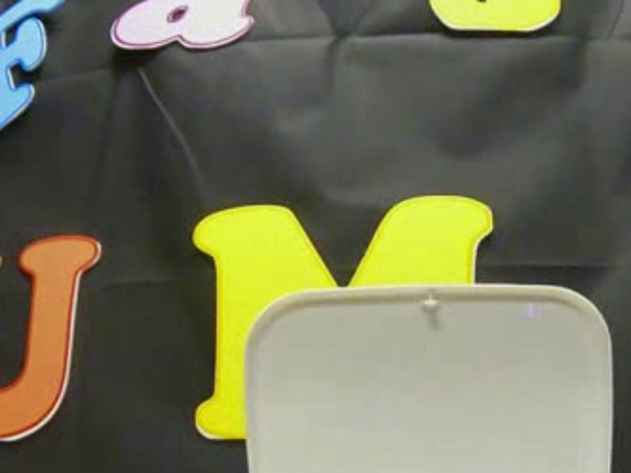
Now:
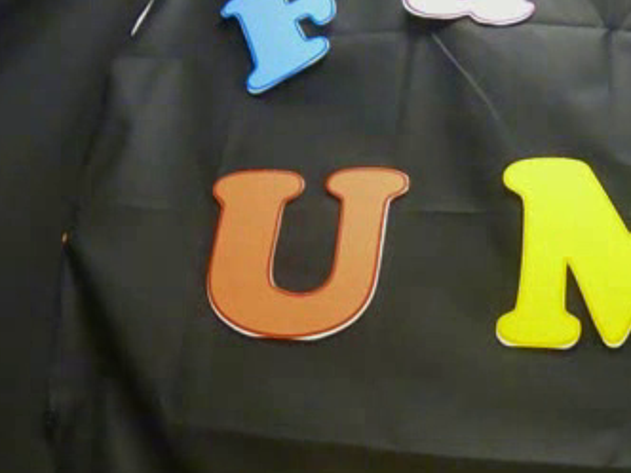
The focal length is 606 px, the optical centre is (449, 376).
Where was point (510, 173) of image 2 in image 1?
[201, 230]
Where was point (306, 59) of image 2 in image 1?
[12, 112]
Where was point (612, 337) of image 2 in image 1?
hidden
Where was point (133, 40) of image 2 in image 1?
out of view
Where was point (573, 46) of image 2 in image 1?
[292, 63]
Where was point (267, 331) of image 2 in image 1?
out of view
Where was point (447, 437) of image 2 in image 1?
out of view
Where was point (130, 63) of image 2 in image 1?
out of view
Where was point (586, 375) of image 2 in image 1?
hidden
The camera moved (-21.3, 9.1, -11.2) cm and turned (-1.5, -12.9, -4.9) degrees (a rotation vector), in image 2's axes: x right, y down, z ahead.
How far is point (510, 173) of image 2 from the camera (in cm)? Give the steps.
Same point in image 1: (201, 230)
Lens distortion: too large to triangulate
Depth by eye: about 84.4 cm
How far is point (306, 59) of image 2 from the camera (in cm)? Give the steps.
Same point in image 1: (12, 112)
Lens distortion: too large to triangulate
Depth by eye: about 88.6 cm
